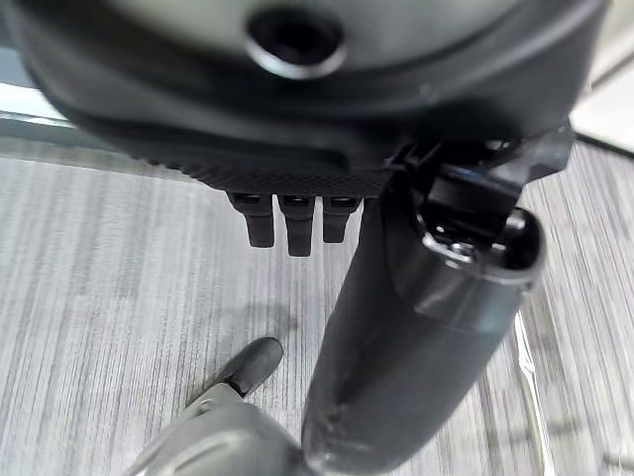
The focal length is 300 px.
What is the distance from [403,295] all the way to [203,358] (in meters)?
0.58

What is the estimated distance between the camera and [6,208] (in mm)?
522

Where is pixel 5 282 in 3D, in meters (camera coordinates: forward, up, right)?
(0.496, -0.055, -0.547)

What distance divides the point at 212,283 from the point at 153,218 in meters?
0.17

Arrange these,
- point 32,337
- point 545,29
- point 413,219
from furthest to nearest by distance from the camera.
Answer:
1. point 32,337
2. point 413,219
3. point 545,29

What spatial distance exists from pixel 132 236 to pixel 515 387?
3.076 feet

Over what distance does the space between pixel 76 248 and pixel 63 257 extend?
24 mm

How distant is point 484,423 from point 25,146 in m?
1.12

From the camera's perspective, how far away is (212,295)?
588 millimetres

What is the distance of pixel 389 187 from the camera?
0.07 meters

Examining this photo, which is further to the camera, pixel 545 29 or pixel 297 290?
pixel 297 290

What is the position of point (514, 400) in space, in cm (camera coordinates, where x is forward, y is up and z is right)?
(74.3, -37.2, 45.4)

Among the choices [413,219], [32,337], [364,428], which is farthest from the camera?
[32,337]

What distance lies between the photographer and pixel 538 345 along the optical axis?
81.5 cm

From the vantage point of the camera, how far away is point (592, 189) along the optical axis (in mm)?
1094

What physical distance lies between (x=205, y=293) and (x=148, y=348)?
0.13 meters

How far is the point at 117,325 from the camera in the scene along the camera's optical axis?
531 mm

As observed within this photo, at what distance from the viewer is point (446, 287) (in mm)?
65

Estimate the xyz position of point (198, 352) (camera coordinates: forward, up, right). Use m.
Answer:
(0.556, -0.190, -0.245)

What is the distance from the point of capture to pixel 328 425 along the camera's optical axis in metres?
0.10

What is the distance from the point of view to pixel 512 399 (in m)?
0.74

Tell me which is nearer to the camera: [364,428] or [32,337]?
[364,428]

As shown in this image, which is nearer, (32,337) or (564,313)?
(32,337)
